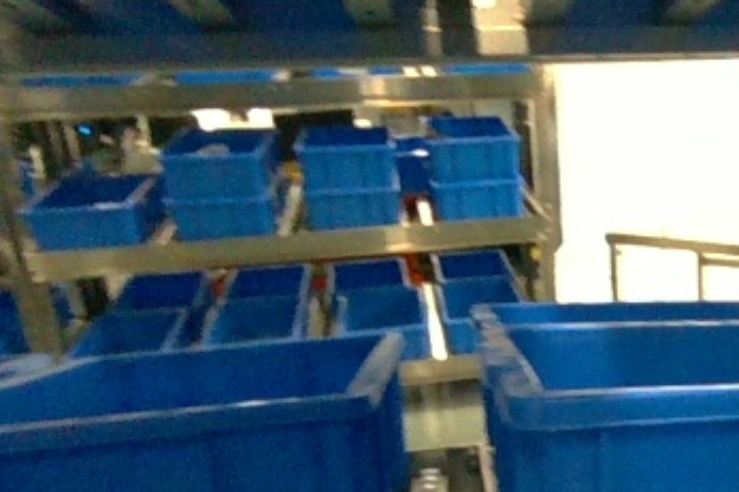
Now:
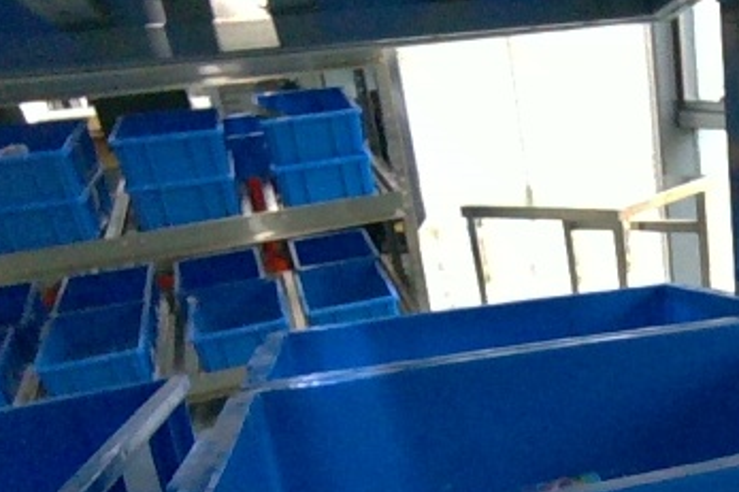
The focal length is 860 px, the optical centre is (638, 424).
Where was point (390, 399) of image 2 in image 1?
[605, 352]
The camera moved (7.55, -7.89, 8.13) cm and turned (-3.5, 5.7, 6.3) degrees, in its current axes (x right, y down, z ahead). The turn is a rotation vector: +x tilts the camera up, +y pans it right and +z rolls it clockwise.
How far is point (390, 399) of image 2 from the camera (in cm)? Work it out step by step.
Match in image 1: (605, 352)
Lens distortion: small
With the camera's turn undone = (605, 352) rotated by (3.5, -5.7, -6.3) degrees = (508, 307)
Parallax in x = 508 - 390 = 118 px
Pixels from centre = 508 - 638 = -130 px
Depth = (focal length * move right - pixels from centre * move ahead) / parallax = (860 * 7.55 - (-130) * 8.13) / 118 = (6493 - (-1056.9)) / 118 = 7549.9 / 118 = 64.0 cm
